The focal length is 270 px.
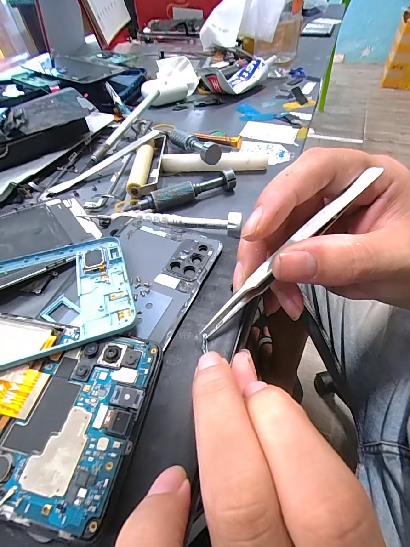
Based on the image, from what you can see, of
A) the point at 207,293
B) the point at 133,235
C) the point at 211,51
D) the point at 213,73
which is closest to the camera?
the point at 207,293

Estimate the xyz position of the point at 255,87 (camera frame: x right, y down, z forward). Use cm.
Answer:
(7.0, -25.9, 37.3)

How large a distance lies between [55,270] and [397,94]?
2775mm

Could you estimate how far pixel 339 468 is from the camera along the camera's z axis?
71 millimetres

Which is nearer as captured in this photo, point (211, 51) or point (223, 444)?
point (223, 444)

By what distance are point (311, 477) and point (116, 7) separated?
747 millimetres

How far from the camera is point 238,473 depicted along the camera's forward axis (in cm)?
7.4

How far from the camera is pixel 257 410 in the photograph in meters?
0.088

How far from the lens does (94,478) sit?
3.74 inches

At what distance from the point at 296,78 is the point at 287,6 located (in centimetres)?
11.3

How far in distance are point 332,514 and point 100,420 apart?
0.083 meters

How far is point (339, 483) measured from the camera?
2.64 inches

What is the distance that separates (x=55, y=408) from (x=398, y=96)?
9.164 ft

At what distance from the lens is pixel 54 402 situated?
0.111 meters

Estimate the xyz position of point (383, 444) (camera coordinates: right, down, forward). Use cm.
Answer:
(20.6, 19.8, 30.9)

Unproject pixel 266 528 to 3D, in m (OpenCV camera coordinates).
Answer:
(0.015, 0.063, 0.066)

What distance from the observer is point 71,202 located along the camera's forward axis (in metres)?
0.224

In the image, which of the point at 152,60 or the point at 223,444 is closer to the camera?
the point at 223,444

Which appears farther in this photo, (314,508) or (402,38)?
(402,38)

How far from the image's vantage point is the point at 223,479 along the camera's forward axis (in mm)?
73

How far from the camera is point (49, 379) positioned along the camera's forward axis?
4.60 inches

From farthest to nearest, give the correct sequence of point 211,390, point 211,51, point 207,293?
point 211,51, point 207,293, point 211,390

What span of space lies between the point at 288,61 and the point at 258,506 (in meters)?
0.509
